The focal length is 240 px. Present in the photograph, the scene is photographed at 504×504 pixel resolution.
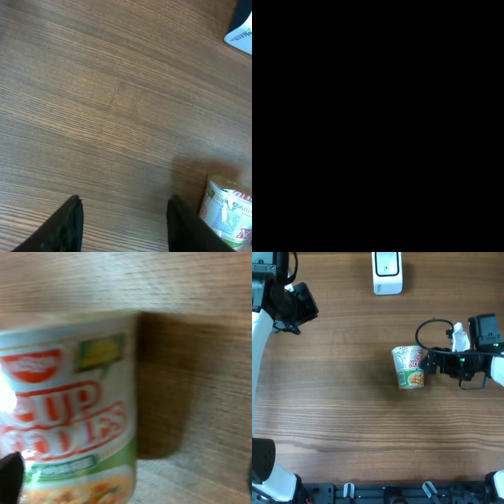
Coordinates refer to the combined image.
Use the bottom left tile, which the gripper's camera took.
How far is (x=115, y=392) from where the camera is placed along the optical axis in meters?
0.113

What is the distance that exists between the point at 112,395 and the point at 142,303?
0.065 m

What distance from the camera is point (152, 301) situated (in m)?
0.141

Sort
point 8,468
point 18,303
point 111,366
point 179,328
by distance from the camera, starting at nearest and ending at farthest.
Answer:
point 8,468
point 111,366
point 179,328
point 18,303

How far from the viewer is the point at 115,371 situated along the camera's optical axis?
0.110 m

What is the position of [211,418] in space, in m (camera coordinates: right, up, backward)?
(0.048, -0.022, -0.133)

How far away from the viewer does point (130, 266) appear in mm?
146

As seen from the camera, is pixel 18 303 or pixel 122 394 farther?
pixel 18 303

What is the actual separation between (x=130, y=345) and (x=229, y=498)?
0.340 feet

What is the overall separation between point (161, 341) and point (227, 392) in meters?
0.047

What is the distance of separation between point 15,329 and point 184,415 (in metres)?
0.101

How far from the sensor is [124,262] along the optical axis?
147 mm

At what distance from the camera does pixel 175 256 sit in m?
0.128

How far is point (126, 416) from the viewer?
0.123 m

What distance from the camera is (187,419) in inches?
5.60

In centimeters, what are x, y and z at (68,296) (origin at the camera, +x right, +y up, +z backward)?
(-4.2, 6.0, -18.1)

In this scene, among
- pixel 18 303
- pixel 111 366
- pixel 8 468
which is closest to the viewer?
pixel 8 468

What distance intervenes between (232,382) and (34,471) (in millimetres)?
105

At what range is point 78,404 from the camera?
103 millimetres

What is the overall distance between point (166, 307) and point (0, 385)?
3.67 inches

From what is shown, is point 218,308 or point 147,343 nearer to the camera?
point 218,308

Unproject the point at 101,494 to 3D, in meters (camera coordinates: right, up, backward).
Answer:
(-0.012, -0.059, -0.124)
